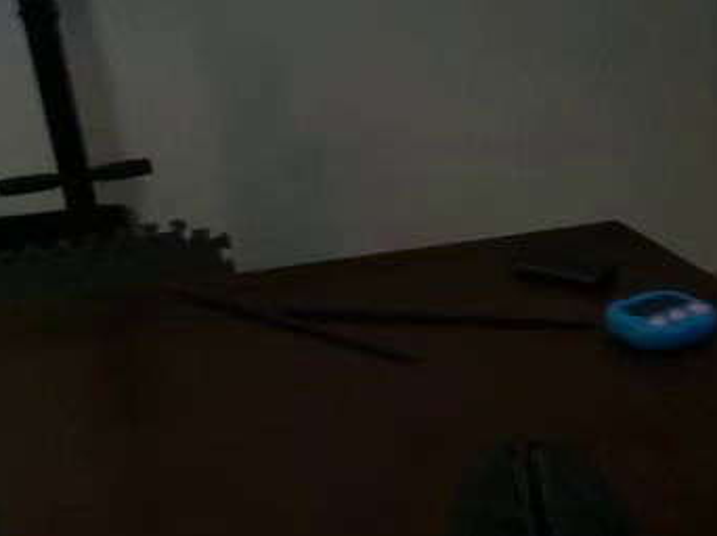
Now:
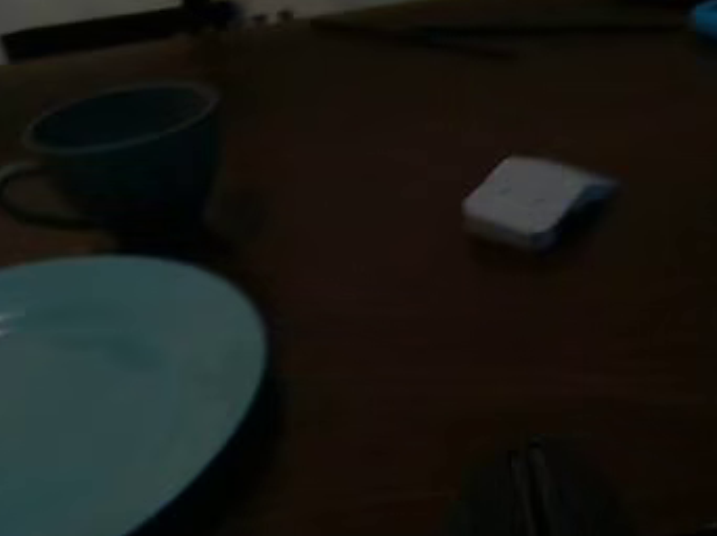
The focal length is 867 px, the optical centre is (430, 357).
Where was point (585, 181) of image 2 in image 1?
out of view
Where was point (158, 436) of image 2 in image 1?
out of view
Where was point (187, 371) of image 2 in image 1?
out of view
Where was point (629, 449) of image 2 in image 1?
out of view
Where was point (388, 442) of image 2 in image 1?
out of view
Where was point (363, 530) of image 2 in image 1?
out of view
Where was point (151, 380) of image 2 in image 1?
out of view
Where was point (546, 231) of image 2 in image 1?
out of view
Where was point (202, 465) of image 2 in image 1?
out of view
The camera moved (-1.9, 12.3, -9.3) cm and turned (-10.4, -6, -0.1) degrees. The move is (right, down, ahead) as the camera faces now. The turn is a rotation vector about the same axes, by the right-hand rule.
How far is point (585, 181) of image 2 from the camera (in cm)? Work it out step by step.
Match in image 1: out of view, so can't triangulate
Depth by eye ≈ 40.6 cm
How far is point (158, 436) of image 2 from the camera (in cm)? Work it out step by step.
Match in image 1: out of view, so can't triangulate
Depth by eye ≈ 29.2 cm
